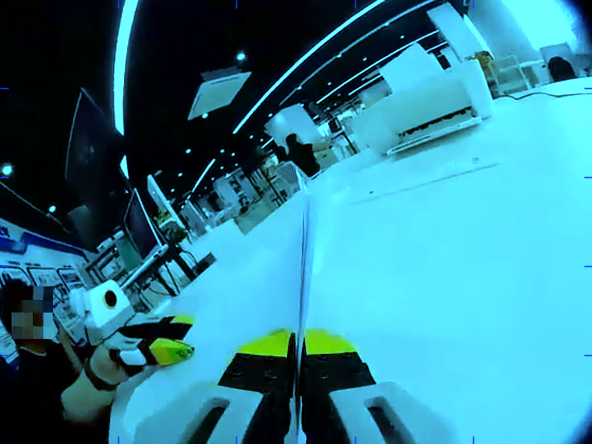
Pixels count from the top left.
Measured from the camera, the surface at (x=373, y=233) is 10.2 in away.
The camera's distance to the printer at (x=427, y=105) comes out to 17.6 in.
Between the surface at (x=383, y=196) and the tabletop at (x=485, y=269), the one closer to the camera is the tabletop at (x=485, y=269).
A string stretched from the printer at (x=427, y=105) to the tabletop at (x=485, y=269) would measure 20.5 in.
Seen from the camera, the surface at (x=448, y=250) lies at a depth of 5.9 in.
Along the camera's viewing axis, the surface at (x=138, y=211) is 27.5 in out.
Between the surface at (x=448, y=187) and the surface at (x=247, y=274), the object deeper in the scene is the surface at (x=247, y=274).
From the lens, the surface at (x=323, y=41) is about 121.0 in away.
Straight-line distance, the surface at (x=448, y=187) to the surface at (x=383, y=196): 4.7 in.
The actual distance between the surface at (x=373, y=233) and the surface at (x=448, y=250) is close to 4.4 in.
